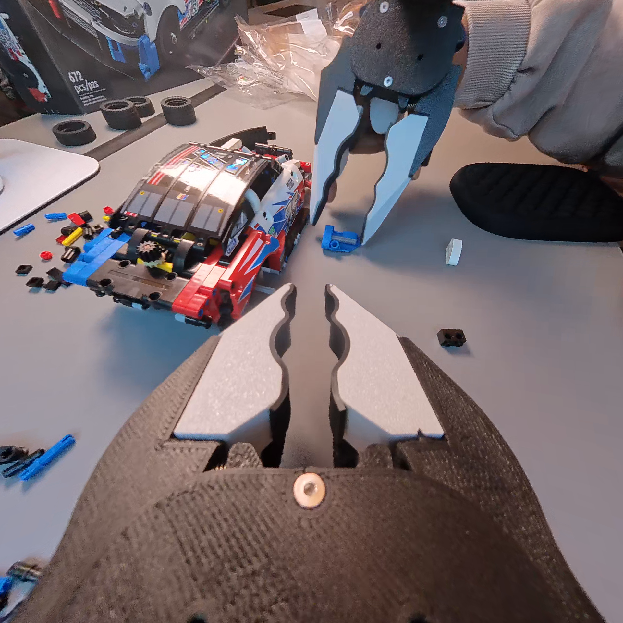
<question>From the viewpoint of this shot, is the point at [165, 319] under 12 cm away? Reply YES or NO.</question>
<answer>NO</answer>
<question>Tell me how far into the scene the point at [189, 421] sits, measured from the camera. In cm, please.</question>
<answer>6.7 cm</answer>
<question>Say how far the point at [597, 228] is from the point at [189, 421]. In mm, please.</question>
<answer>392 mm</answer>
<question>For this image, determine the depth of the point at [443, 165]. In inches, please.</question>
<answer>13.9 in</answer>
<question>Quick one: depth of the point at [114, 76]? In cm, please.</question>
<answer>39.1 cm</answer>
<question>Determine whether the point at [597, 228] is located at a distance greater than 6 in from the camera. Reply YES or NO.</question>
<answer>YES</answer>
